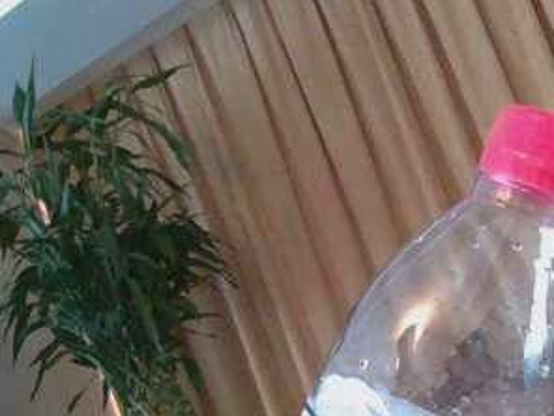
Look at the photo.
lens-to-spot at pixel x=487, y=10 distance: 8ft
the spot at pixel x=75, y=203 ↔ the spot at pixel x=244, y=89 distance: 3ft
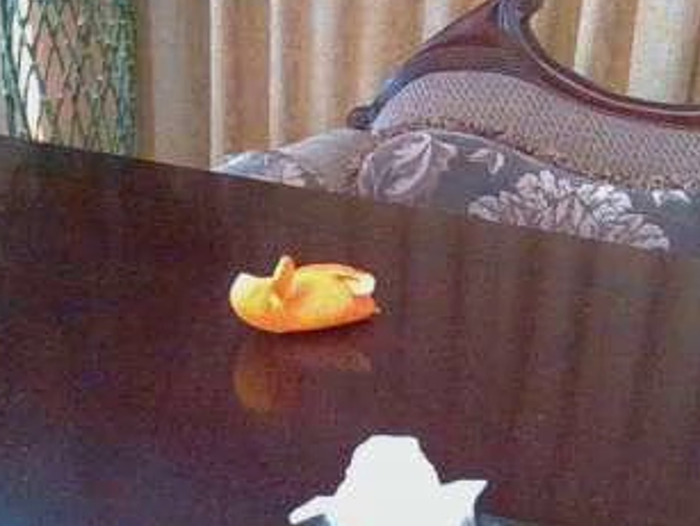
lens-to-spot at pixel x=543, y=190 distance: 5ft
the spot at pixel x=543, y=190 ↔ the spot at pixel x=331, y=53 distance: 4ft
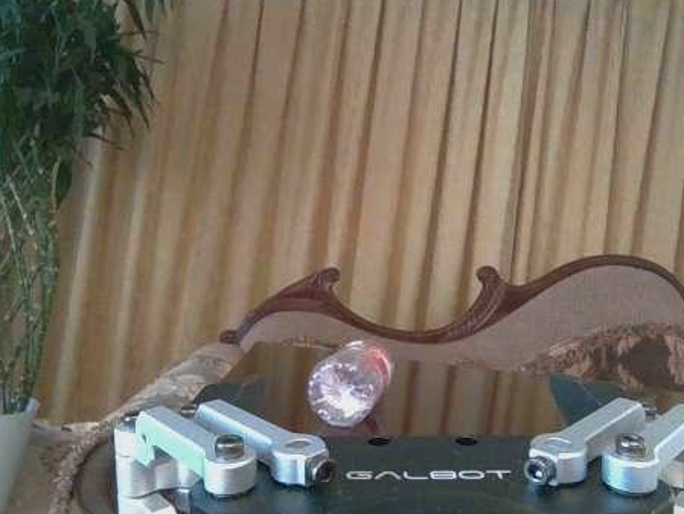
lens-to-spot at pixel x=270, y=171 distance: 9ft
the spot at pixel x=377, y=32 ↔ the bottle at pixel x=348, y=379 distance: 8ft
